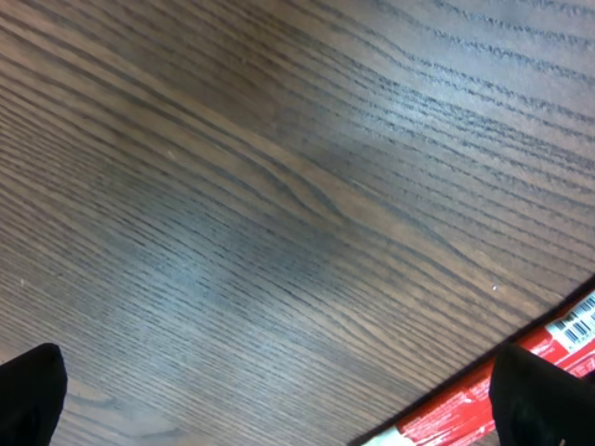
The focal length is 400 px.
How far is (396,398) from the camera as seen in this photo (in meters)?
0.202

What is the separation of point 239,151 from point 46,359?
101mm

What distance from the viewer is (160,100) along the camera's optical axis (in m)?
0.155

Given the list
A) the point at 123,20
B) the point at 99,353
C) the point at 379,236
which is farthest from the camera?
the point at 99,353

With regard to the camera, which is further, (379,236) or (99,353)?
(99,353)

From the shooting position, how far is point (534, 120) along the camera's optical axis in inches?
6.10

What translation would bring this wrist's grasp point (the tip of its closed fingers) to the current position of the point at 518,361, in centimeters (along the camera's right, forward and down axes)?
(5.1, -1.2, -0.6)

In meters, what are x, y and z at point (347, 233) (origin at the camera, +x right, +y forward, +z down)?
(0.021, 0.172, 0.004)

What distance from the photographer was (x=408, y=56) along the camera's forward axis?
5.82 inches

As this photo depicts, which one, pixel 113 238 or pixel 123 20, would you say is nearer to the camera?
pixel 123 20

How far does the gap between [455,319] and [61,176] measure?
0.185 meters

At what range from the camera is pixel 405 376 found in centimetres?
19.7

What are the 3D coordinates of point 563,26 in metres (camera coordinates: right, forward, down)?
(0.091, 0.144, -0.068)

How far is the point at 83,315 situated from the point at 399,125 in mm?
170

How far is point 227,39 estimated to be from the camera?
0.481 feet

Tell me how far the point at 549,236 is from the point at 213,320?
0.492ft

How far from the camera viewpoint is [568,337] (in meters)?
0.179

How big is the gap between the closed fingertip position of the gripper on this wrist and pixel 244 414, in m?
0.134

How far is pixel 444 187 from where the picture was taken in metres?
0.165

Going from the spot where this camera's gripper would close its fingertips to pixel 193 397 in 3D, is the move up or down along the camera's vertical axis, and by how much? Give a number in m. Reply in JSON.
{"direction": "down", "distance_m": 0.057}

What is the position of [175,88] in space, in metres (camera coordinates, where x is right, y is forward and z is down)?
(-0.047, 0.153, -0.052)

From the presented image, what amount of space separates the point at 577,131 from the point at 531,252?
50 mm

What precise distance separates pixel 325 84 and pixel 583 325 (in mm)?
149

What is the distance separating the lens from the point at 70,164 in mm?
164

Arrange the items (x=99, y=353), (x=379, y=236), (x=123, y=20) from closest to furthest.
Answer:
(x=123, y=20) < (x=379, y=236) < (x=99, y=353)

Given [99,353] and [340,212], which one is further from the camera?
[99,353]

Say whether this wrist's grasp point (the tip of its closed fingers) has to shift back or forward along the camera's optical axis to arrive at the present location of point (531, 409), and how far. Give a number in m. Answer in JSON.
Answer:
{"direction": "back", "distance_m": 0.020}
